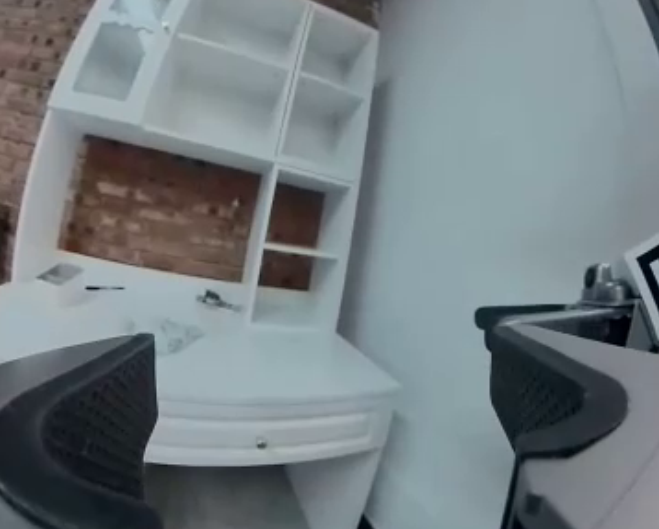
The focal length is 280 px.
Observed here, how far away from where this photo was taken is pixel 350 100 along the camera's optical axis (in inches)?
36.16

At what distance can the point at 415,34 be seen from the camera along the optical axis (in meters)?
0.949

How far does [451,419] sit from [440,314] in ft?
0.982

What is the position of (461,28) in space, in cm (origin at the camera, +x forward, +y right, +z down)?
(73.0, 50.3, -83.6)

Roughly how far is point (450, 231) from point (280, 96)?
2.339ft

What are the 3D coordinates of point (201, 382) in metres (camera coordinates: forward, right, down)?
(0.493, -0.233, 0.228)

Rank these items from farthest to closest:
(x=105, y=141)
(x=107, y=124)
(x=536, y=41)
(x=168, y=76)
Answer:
(x=105, y=141) → (x=168, y=76) → (x=107, y=124) → (x=536, y=41)

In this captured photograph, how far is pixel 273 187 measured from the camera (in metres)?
0.809

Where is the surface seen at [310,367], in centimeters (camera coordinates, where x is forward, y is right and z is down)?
(65.9, -4.4, 24.4)

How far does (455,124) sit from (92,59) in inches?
45.89

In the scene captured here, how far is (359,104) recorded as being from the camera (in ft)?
2.992

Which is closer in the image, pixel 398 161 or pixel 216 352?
pixel 216 352

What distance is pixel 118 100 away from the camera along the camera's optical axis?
56.8 cm

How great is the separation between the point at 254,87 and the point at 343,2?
2.870ft

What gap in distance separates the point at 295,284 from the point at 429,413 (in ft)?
2.352

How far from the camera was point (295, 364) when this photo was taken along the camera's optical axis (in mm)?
665

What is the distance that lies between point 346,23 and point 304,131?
1.562ft

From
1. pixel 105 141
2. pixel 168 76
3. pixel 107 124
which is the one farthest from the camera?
pixel 105 141

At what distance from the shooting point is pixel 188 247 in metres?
1.019

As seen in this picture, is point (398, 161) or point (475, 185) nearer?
point (475, 185)

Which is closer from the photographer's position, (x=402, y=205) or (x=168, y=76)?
(x=168, y=76)

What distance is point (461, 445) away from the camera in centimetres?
68.6

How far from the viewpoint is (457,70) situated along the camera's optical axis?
2.507 ft
